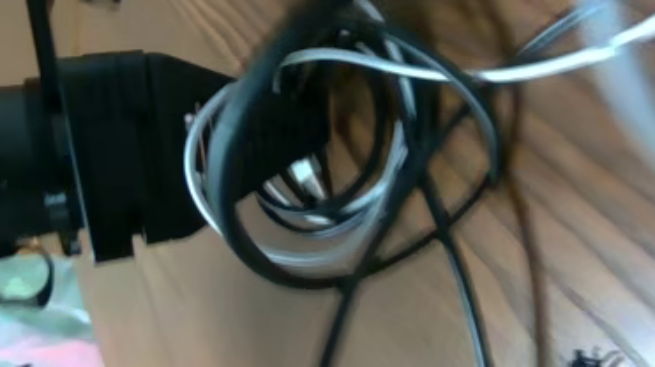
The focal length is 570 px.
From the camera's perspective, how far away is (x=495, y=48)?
18.2cm

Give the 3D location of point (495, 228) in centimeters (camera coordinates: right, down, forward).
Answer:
(5.3, 1.4, 18.3)

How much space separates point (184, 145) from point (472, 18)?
0.104m

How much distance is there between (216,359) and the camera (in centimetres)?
37.5

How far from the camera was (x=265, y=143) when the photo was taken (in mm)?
227

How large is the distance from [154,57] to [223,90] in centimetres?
2.8

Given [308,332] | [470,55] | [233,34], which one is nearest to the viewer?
[470,55]

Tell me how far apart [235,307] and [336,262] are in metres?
0.116

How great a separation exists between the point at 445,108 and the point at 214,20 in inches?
8.18

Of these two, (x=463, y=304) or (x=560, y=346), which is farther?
(x=463, y=304)

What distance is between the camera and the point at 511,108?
17.8 centimetres

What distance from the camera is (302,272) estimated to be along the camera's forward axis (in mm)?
278

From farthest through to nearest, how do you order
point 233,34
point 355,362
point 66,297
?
point 66,297, point 233,34, point 355,362

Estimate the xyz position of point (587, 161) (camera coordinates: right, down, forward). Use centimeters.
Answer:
(6.9, -0.6, 15.7)

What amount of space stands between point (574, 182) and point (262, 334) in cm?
20.7

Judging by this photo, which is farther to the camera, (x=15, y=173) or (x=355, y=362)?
(x=355, y=362)

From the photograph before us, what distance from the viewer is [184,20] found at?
39.9 cm

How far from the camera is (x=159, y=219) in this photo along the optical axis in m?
0.198

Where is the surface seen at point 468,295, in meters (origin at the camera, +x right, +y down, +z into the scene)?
(0.047, 0.037, 0.191)

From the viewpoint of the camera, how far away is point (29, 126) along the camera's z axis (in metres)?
0.185

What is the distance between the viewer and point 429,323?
0.207 m

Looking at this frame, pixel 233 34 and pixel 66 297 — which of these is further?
pixel 66 297

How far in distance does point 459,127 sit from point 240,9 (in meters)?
0.181
